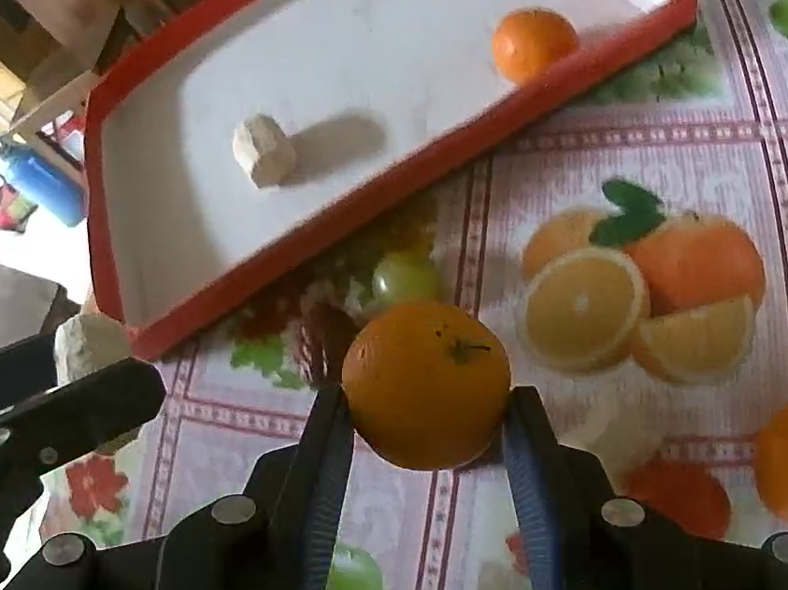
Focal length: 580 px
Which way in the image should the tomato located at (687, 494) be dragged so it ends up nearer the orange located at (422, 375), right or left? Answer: left
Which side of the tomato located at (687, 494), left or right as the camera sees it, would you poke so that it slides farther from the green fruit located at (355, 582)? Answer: left
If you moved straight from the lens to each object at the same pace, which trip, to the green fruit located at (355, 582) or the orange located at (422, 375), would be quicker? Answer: the orange
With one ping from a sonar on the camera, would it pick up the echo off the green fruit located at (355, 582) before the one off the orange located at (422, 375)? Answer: no
